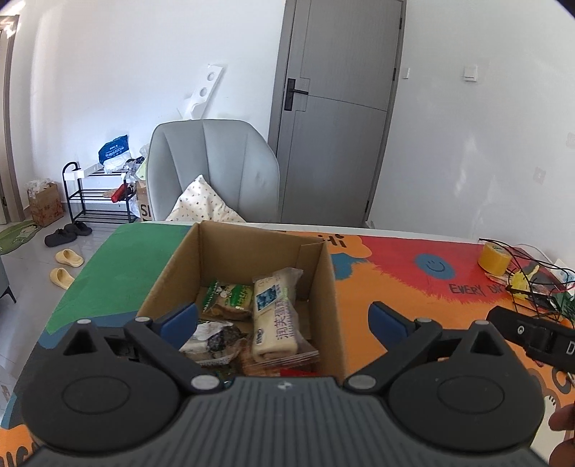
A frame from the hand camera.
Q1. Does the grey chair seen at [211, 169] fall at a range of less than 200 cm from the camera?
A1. yes

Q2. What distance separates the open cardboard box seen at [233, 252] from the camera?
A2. 31.1 cm

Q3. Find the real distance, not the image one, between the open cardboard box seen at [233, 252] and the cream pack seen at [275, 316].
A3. 10.9 cm

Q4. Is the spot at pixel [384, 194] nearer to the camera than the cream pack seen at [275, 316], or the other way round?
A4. the cream pack seen at [275, 316]

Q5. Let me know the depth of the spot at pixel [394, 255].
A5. 48.9 cm

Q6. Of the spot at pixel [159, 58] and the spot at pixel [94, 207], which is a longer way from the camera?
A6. the spot at pixel [94, 207]

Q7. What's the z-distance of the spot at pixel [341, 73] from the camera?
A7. 153.9 cm

